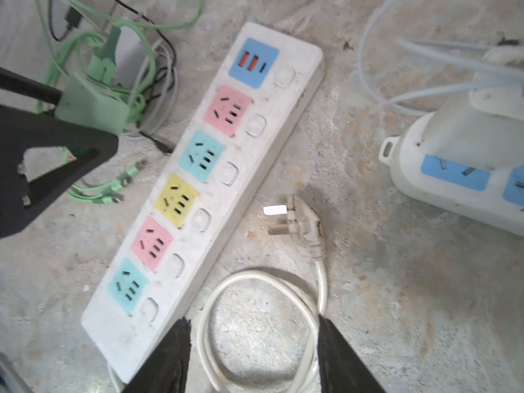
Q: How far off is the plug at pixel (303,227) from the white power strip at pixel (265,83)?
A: 112mm
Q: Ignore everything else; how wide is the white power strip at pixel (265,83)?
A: 81mm
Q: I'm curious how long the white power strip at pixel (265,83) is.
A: 299mm
